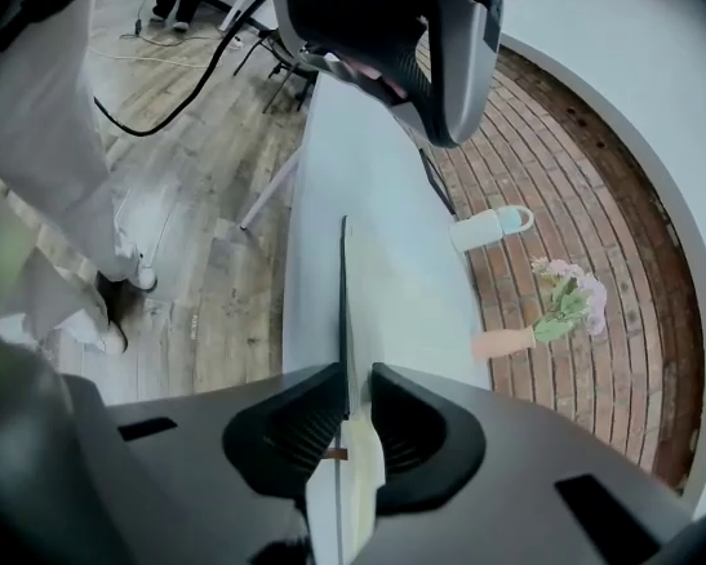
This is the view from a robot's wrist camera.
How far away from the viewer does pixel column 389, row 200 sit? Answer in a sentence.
In camera coordinates, pixel column 389, row 200 has a depth of 233 millimeters.
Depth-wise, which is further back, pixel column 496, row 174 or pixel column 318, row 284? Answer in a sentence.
Of the pair pixel column 496, row 174 and pixel column 318, row 284, the one farther out is pixel column 496, row 174.
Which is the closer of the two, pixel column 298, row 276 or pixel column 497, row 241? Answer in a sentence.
From the camera's viewpoint, the closer of pixel column 298, row 276 and pixel column 497, row 241 is pixel column 298, row 276.
